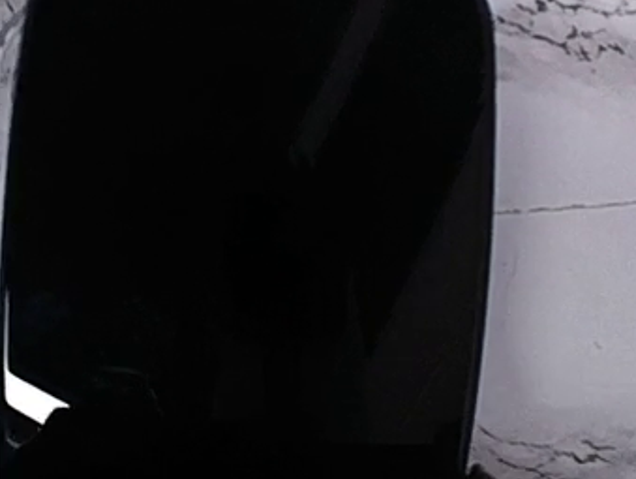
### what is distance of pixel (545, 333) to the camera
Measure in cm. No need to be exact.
12

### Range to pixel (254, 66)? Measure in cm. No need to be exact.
9

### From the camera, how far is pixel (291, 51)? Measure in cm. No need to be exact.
9

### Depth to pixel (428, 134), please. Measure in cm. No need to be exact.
10

